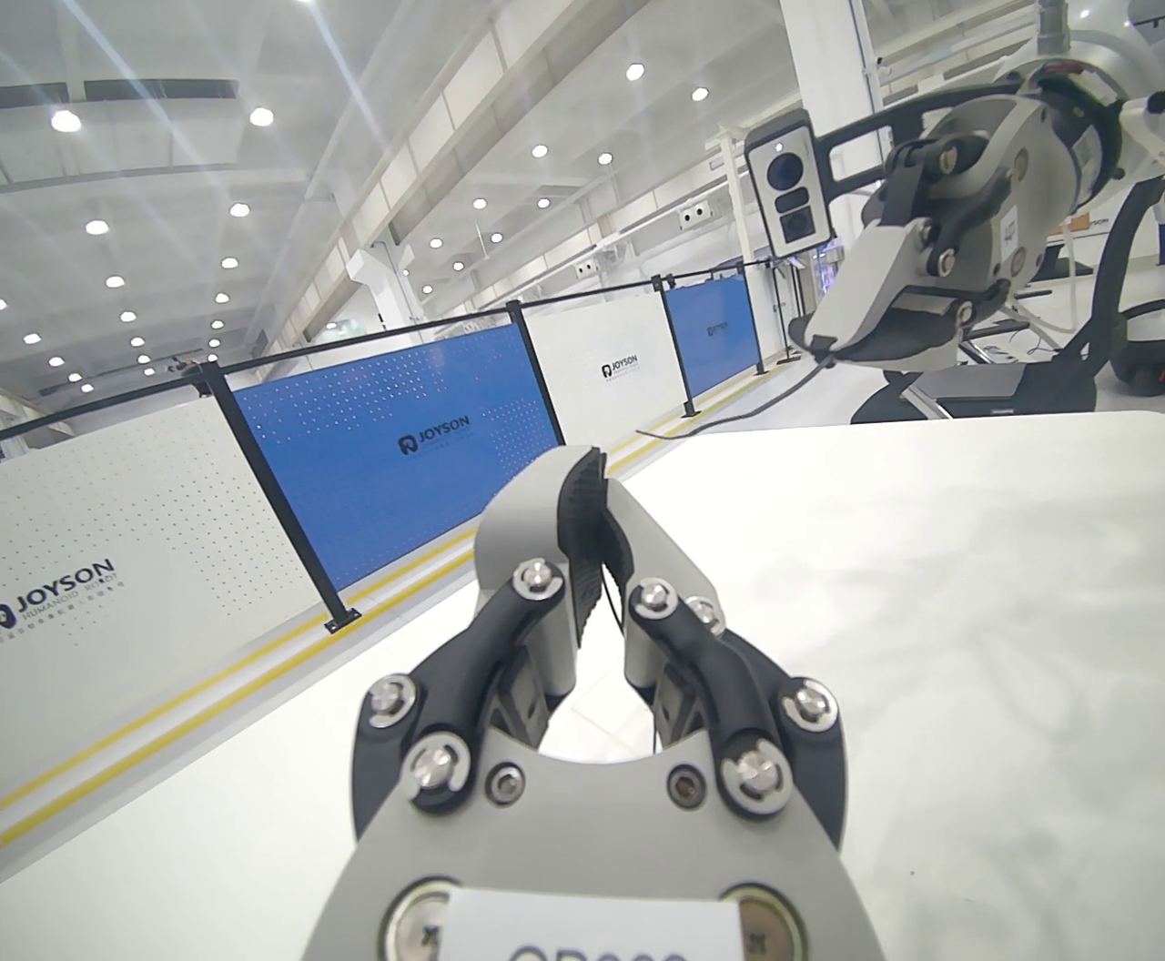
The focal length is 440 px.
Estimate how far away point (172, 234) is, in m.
4.353
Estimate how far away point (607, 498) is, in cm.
12.5
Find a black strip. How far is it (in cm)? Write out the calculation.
Pixel: (341, 615)
Endpoints: (201, 368), (345, 624)
Size in the image = √((345 − 201)² + (624 − 368)²) = 294 px
Actual size ≈ 113.7 cm
Depth = focal length × actual size ÷ size in the image = 440 × 113.7 ÷ 294 = 170.2 cm
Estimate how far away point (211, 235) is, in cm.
461.3
